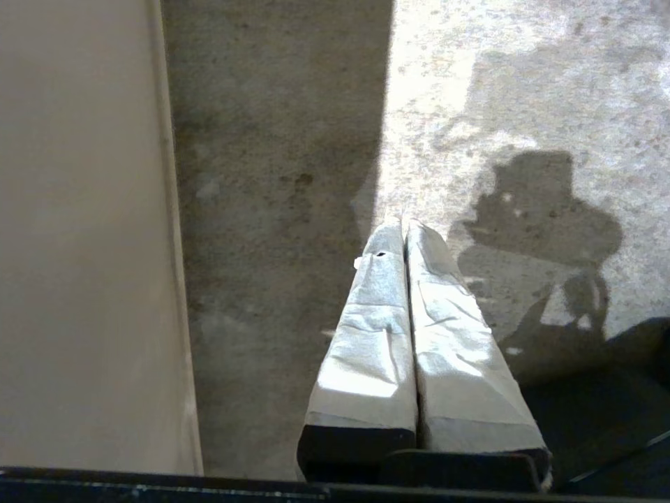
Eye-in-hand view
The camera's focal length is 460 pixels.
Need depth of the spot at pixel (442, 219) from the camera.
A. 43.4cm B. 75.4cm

A

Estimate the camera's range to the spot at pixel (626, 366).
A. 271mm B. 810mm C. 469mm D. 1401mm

C

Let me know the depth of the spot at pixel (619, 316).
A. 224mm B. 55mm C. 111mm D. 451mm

D

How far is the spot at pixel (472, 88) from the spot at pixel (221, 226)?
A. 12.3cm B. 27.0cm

B

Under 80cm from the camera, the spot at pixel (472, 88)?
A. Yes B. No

A

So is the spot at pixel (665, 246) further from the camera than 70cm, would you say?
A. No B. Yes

A

